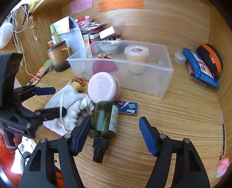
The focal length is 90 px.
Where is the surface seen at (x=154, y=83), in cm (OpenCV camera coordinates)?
(7.8, -2.6, 16.3)

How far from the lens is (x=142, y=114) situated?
0.534 ft

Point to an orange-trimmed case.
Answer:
[210, 59]

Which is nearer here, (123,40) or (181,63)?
(123,40)

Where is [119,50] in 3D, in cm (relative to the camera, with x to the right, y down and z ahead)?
(1.6, -16.8, 29.5)

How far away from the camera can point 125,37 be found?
1.149ft

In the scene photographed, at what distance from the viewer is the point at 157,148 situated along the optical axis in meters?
0.061

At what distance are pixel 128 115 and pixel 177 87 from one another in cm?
15.9

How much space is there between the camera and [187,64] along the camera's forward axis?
0.273 meters

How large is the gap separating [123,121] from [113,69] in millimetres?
104

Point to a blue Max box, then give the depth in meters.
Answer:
[127,108], 0.166 meters

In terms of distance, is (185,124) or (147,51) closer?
(185,124)

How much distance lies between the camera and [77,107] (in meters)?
0.147

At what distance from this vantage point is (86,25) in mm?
277

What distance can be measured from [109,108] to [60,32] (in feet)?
1.315

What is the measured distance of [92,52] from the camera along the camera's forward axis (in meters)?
0.299

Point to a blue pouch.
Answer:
(201, 68)

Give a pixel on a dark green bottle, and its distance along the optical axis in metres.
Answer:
(105, 118), 0.121 metres

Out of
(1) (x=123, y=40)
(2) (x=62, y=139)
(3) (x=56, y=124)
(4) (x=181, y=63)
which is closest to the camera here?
(2) (x=62, y=139)

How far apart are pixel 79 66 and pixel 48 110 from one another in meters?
0.145

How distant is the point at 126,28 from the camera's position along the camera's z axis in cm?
31.6
